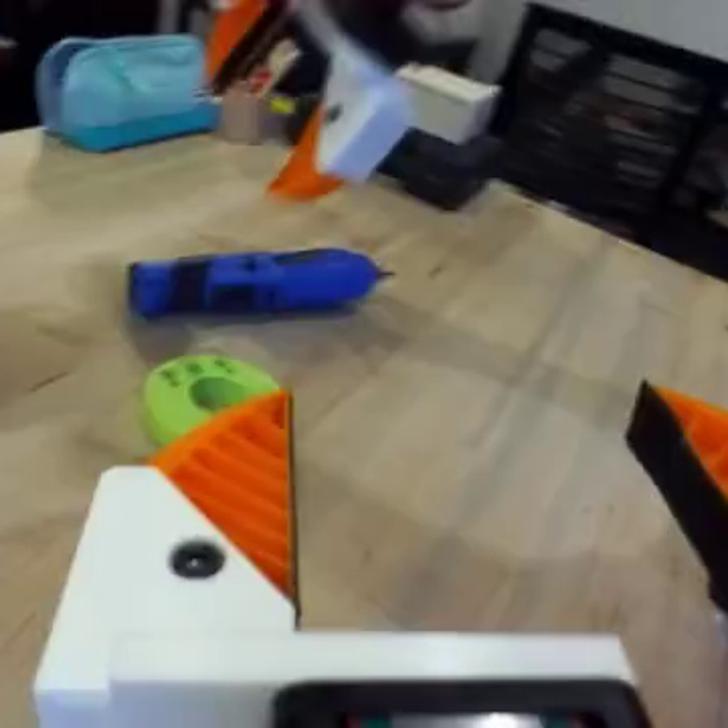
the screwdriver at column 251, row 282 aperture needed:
45 mm.
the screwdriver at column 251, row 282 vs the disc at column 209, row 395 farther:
The screwdriver.
